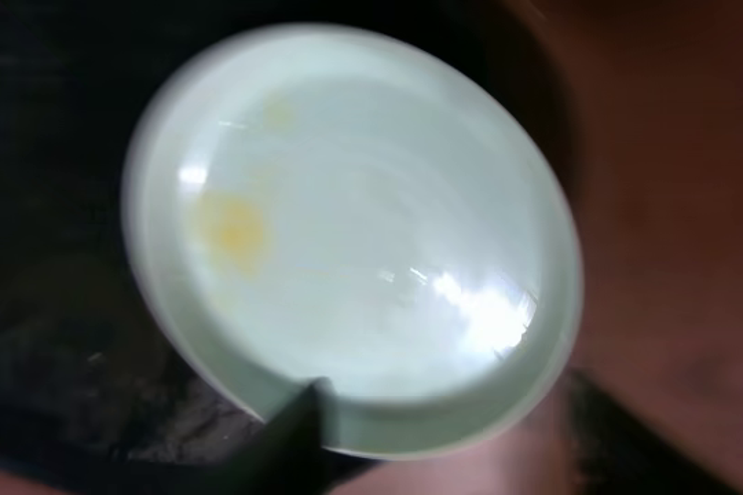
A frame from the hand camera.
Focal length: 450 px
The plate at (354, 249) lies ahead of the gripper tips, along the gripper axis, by 10.6 centimeters.
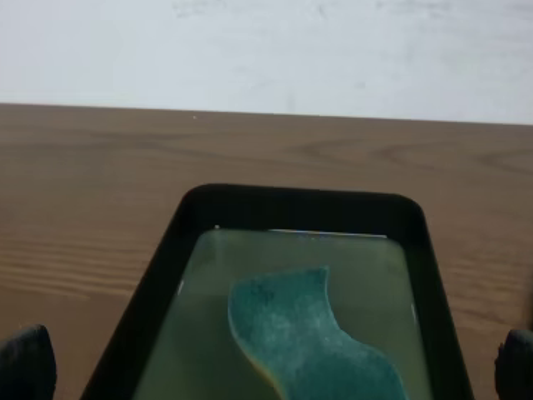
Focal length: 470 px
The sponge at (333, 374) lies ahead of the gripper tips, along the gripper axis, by 10.3 centimeters.
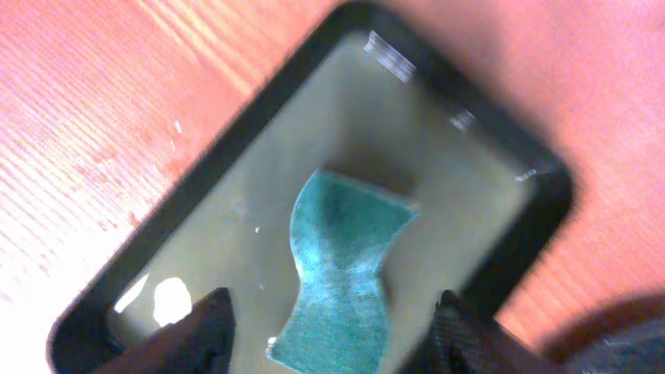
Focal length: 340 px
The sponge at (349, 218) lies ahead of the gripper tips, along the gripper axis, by 9.7 centimeters.
